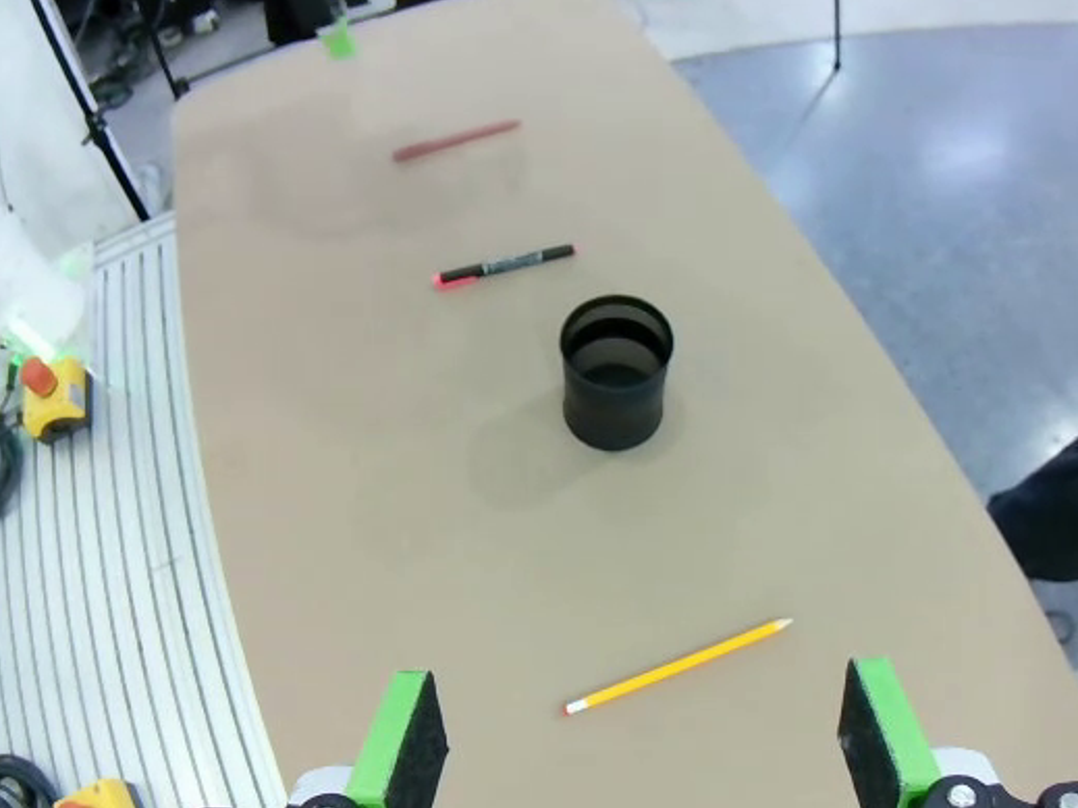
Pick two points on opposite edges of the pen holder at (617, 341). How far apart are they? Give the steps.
Physical size: about 12.0 cm
Opposite edges: (615, 295), (615, 449)
Apparent size = 449 - 295 = 154 px
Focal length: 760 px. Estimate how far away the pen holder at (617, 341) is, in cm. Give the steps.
Distance = focal length * physical size / apparent size = 760 * 12.0 / 154 = 59.2 cm
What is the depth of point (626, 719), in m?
0.519
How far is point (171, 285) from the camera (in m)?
0.821
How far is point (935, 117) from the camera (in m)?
2.259
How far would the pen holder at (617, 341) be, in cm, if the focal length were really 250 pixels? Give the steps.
Distance = focal length * physical size / apparent size = 250 * 12.0 / 154 = 19.5 cm
